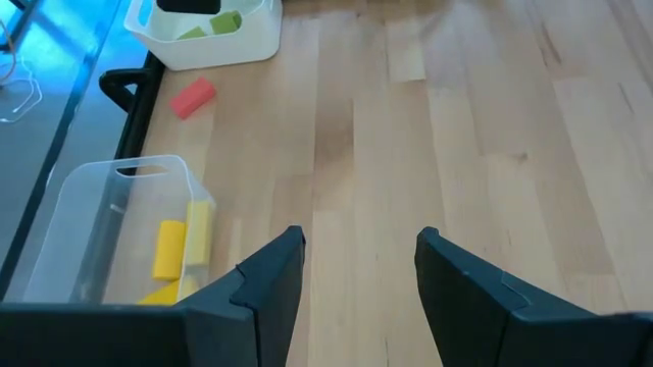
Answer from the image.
[request] If I'm looking through this camera, how far away is the surface at (123, 91), in cm? A rough figure will do.
[reply] 50 centimetres
[request] Estimate the camera's range to the surface at (469, 87). Report lengths in cm. A rough figure will do.
[reply] 42 centimetres
[request] closest to cam between the surface at (237, 208) and the surface at (493, 20)?
[reply] the surface at (237, 208)
[request] Which has the lower depth value, the surface at (334, 60) or the surface at (619, 145)?
[reply] the surface at (619, 145)
[request] camera to the surface at (309, 289) distance pls
Report lengths in cm. A rough figure will do.
[reply] 34 centimetres
[request] How far is the surface at (123, 91) away from the surface at (619, 145), in cm? A rough figure will do.
[reply] 65 centimetres
